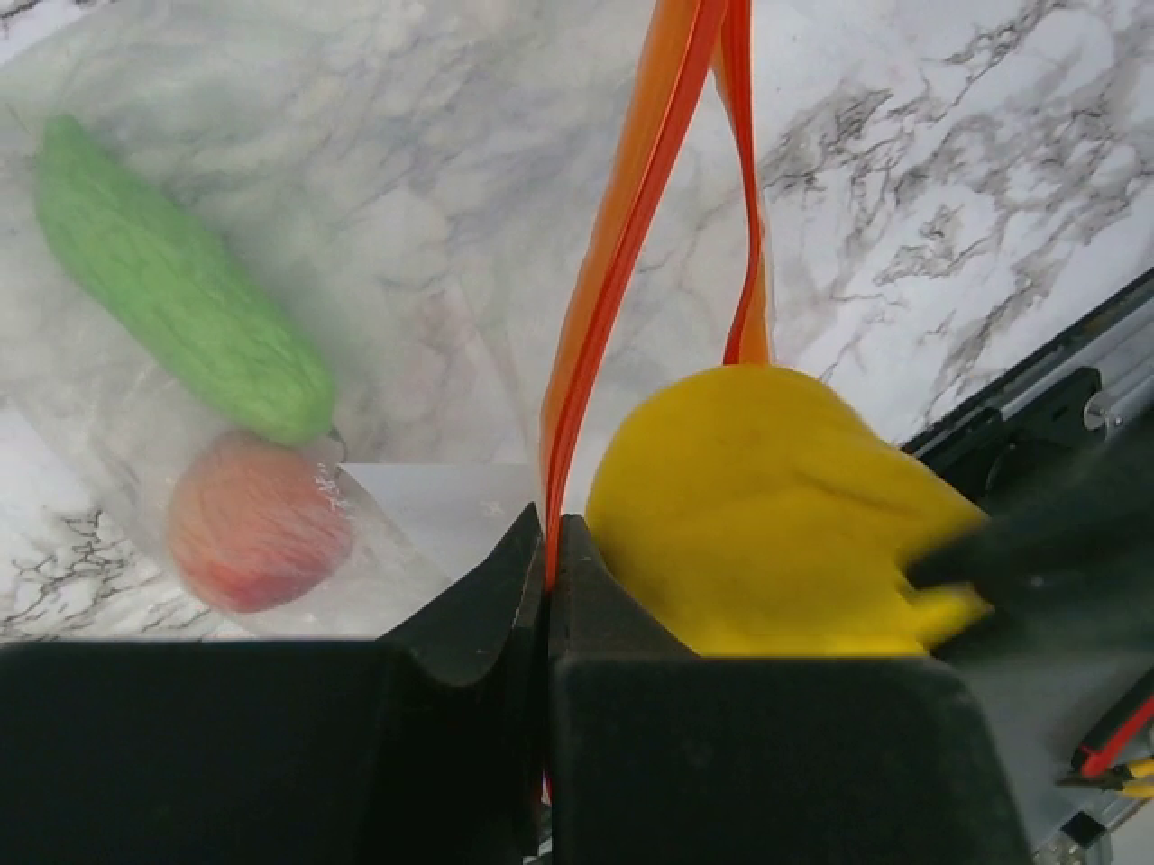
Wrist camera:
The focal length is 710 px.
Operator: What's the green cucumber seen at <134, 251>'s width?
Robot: About 4.7 centimetres
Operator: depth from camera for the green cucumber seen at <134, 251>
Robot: About 24.9 centimetres
